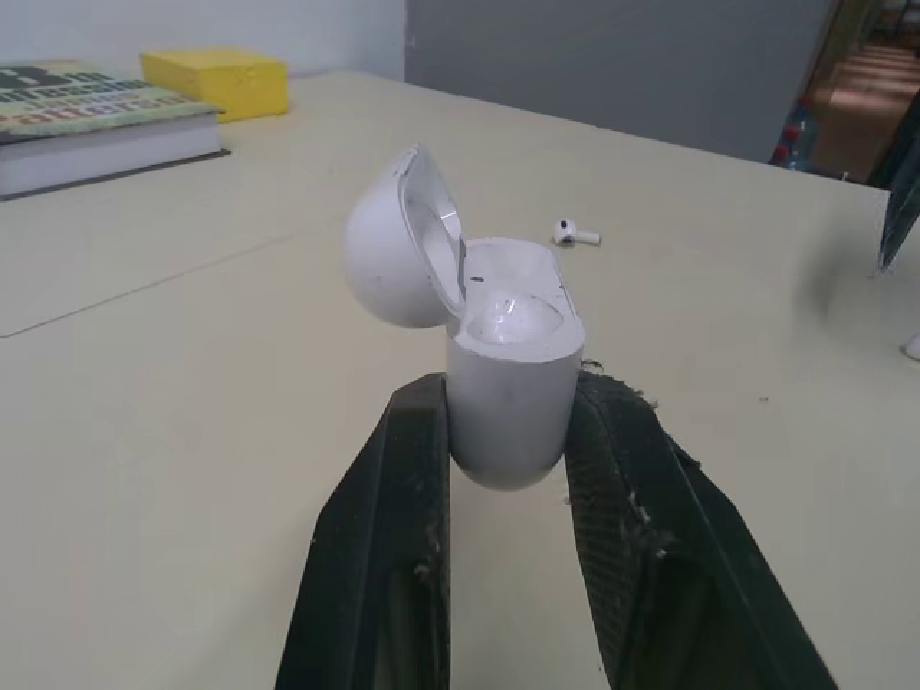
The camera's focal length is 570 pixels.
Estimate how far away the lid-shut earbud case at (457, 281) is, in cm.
8.6
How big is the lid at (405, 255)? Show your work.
Real size ≈ 2.7 cm
Opposite edges: (405, 151), (405, 325)
Size in the image = 325 - 151 = 174 px
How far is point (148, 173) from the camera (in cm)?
42.5
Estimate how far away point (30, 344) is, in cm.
24.1
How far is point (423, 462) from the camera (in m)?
0.070
